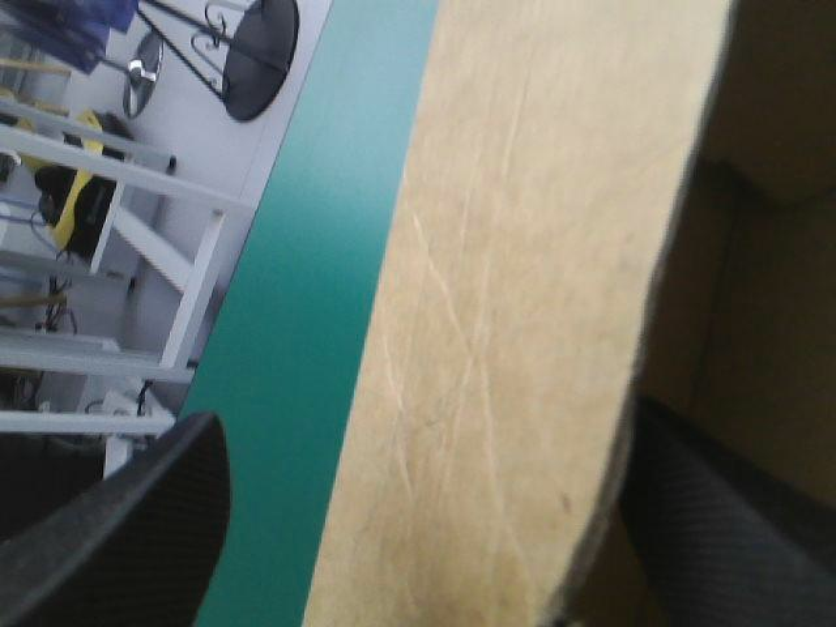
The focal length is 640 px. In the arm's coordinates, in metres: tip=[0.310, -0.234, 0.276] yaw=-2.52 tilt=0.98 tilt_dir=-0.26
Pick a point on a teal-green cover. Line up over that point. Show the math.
Teal-green cover: at (280, 365)
Going straight down, the gripper lands at: (766, 471)
Error right in the picture ≈ -0.330 m
Error up in the picture ≈ 0.095 m
Picture right, in the arm's axes = (cos(yaw), sin(yaw)) = (cos(-2.52), sin(-2.52)) = (-0.813, -0.582)
Picture up, in the arm's axes = (-sin(yaw), cos(yaw)) = (0.582, -0.813)
Move = error right × picture right + error up × picture up = -0.330 × (-0.813, -0.582) + 0.095 × (0.582, -0.813) = (0.324, 0.115) m
New position = tip + move = (0.310, -0.234) + (0.324, 0.115) = (0.634, -0.119) m
Length of the move = √(0.324² + 0.115²) = 0.344 m
Already lined up (within 0.02 m)? 0.344 ≥ 0.02, so no
